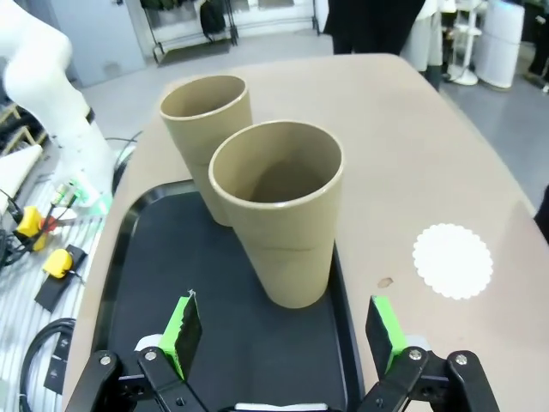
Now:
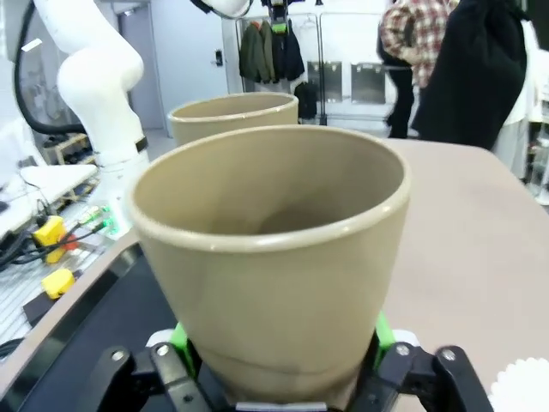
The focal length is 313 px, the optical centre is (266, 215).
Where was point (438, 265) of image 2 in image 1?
[365, 167]
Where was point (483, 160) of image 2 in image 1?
[394, 68]
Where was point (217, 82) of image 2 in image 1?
[121, 20]
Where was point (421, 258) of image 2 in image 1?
[352, 164]
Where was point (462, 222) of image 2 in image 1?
[380, 130]
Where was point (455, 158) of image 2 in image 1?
[369, 71]
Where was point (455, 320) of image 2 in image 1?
[383, 204]
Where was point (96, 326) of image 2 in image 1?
[133, 279]
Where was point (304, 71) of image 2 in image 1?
out of view
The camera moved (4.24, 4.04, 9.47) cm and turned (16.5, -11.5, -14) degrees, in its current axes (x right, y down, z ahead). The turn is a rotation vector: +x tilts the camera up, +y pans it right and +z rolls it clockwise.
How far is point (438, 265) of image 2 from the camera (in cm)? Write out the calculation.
Match in image 1: (365, 167)
Lens distortion: too large to triangulate
Depth ≈ 25.4 cm
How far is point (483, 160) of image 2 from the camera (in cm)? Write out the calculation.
Match in image 1: (394, 68)
Lens distortion: too large to triangulate
Depth ≈ 42.2 cm
